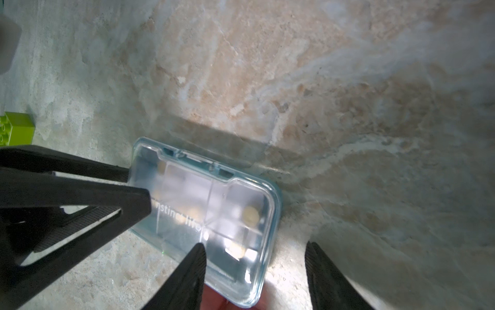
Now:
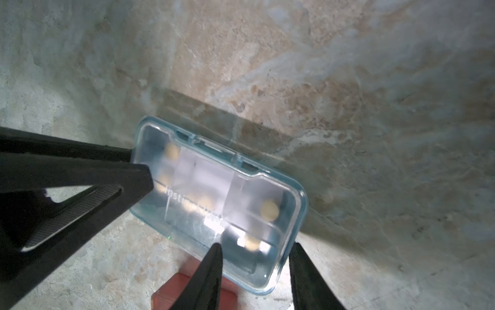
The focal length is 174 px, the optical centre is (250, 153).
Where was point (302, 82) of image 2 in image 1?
[358, 81]
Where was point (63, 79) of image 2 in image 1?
[106, 76]
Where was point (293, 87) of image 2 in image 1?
[347, 87]
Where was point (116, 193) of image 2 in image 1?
moved
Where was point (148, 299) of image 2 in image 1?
hidden
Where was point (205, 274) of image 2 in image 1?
on the gripper
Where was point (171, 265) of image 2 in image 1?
hidden
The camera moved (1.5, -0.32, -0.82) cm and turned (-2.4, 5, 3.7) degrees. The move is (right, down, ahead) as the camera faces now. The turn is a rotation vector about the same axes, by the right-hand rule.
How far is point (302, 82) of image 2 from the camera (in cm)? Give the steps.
Match in image 1: (358, 81)
Lens distortion: small
With the camera's turn undone = (358, 81) rotated by (2.4, -5, -3.7) degrees = (335, 70)
Shift in x = 335 - 302 = 33 px
Pixels from centre = 335 - 250 = 85 px
Depth = (focal length * move right - pixels from centre * move ahead) / shift = (174 * 1.5 - 85 * (-0.82)) / 33 = (261 - (-69.7)) / 33 = 330.7 / 33 = 10.0 cm
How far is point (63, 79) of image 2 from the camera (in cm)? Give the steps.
Match in image 1: (106, 76)
Lens distortion: small, but non-square pixels can throw off triangulation
Depth by eye ≈ 16.4 cm
